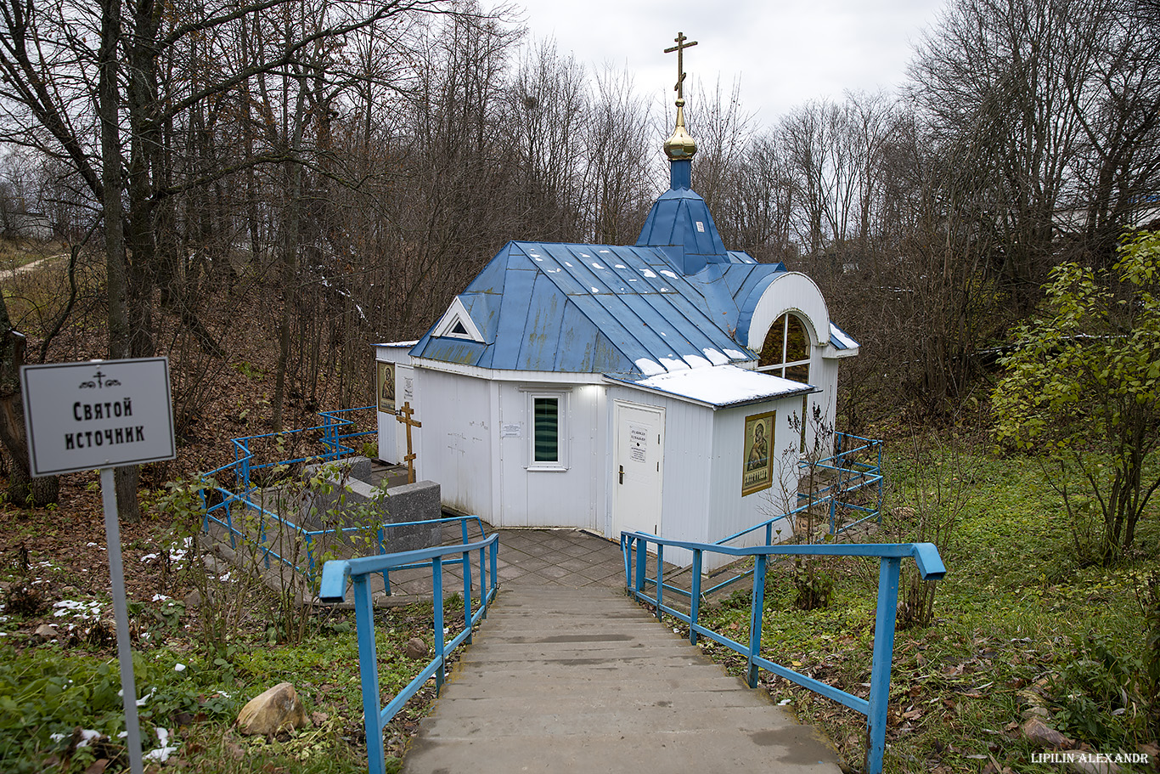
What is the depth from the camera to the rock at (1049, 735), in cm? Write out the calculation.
Edge pixels: (1025, 721), (1068, 748)
Actual span across the line of sight ≈ 25.4 cm
Span in the image = √((1068 - 1025)² + (748 - 721)²) = 51 px
Focal length ≈ 680 px
Distance = focal length × actual span / span in the image = 680 × 25.4 / 51 = 338.7 cm
